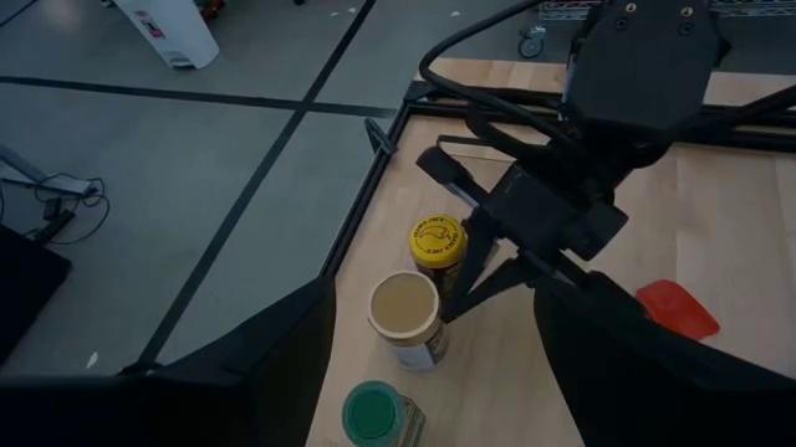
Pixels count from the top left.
How far in front of the end effector tip, along its axis, is the yellow-lidded jar located at column 438, row 237? Round it. Tell me briefly.
Answer: Looks like 23 centimeters.
left/right distance from the fingertips to the yellow-lidded jar located at column 438, row 237
Round it. Tell me briefly.
Answer: It comes to 2 centimeters right.
I want to know the distance between the gripper fingertips and the tan-lidded jar located at column 404, row 320. Round it. Tell me briefly.
Answer: About 21 centimeters from the tan-lidded jar located at column 404, row 320.
